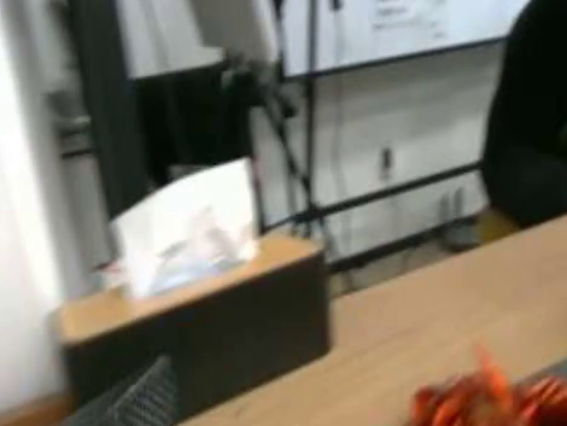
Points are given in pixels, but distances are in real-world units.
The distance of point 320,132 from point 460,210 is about 90 centimetres.
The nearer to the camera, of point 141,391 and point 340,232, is point 141,391.
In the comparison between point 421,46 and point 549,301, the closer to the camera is point 549,301.
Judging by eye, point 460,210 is 310 centimetres from the camera.
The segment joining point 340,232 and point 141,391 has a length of 277 centimetres.
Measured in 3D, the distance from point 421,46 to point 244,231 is 230 centimetres.
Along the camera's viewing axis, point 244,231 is 54 centimetres out.
